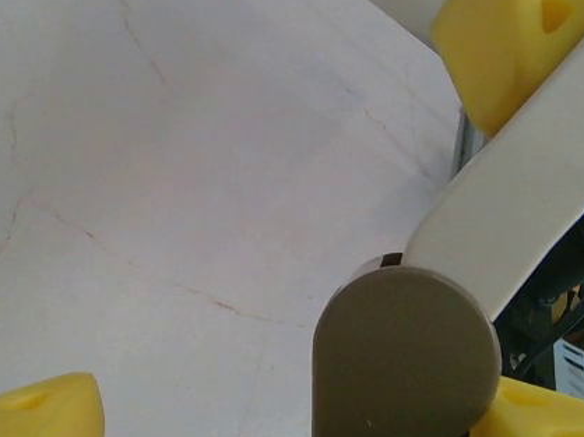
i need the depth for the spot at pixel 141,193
29 cm.
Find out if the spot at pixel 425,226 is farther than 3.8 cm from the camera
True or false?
True
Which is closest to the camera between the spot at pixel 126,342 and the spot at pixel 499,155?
The spot at pixel 499,155 is closer.
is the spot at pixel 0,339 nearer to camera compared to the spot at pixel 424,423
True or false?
False
